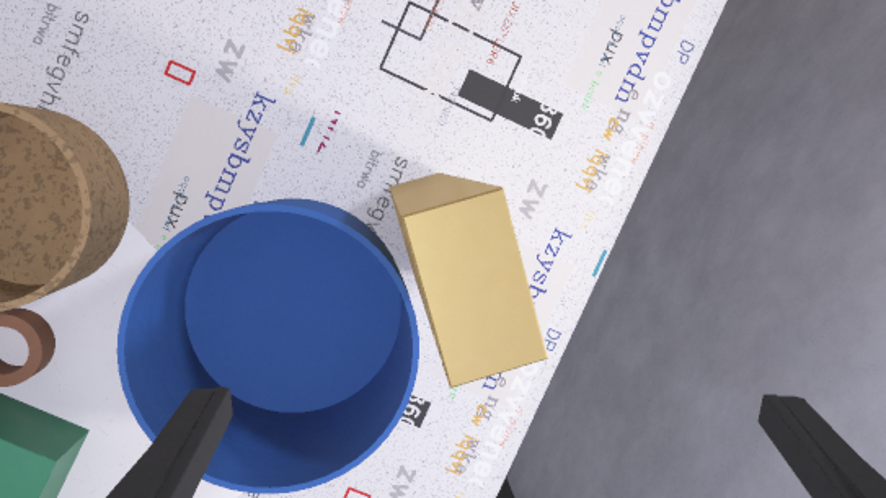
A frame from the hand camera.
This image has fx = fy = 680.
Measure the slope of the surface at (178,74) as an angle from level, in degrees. 0
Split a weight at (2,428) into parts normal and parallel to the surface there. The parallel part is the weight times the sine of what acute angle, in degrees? 89
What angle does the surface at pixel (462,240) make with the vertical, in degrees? 90
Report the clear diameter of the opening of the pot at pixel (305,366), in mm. 156
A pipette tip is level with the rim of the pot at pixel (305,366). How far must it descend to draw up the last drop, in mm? 105
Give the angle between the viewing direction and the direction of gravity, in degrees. 9
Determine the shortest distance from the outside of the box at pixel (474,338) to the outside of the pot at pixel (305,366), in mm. 6
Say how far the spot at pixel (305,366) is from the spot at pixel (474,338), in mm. 270
